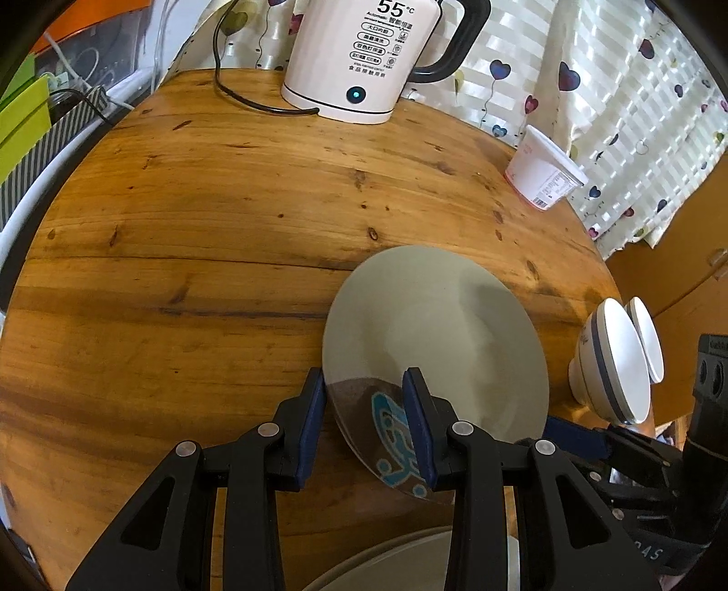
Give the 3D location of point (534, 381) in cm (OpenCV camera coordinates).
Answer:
(11.2, 5.0, 15.3)

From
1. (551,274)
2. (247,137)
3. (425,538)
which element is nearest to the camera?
(425,538)

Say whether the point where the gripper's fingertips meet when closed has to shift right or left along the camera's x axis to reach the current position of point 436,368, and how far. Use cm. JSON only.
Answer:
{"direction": "right", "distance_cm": 4.1}

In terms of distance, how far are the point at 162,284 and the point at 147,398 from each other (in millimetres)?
61

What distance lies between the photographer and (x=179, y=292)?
0.408 feet

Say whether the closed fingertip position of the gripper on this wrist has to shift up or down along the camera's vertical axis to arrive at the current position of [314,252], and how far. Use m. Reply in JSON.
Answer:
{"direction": "up", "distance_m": 0.066}

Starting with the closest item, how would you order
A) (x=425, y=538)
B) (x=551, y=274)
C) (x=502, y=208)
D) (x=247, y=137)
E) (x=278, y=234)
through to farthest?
(x=425, y=538), (x=278, y=234), (x=247, y=137), (x=551, y=274), (x=502, y=208)

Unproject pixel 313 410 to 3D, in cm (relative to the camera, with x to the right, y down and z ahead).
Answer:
(-1.6, 3.6, 8.9)

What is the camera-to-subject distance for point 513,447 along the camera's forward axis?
0.228 ft

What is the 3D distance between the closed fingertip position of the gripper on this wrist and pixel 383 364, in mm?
13

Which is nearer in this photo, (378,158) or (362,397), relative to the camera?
(362,397)

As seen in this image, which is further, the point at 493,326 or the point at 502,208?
the point at 502,208

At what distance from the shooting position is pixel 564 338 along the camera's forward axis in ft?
0.705

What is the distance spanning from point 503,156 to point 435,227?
1.094 ft

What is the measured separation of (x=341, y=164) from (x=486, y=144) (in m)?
0.334

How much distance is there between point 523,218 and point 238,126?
1.090 ft

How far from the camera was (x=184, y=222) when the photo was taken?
14.3 centimetres

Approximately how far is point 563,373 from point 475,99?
52.5cm

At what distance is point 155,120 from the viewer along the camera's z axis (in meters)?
0.178

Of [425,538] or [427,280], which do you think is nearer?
[425,538]

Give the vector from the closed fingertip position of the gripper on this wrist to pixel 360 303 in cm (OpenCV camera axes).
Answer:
(-0.1, -3.6, 0.8)

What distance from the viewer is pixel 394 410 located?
11.9 cm

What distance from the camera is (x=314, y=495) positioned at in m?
0.104

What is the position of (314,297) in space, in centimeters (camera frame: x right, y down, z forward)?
(-2.6, -0.4, 15.0)

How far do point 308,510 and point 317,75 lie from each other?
1.147 feet

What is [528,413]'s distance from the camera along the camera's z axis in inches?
5.56

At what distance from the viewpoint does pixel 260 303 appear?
138mm
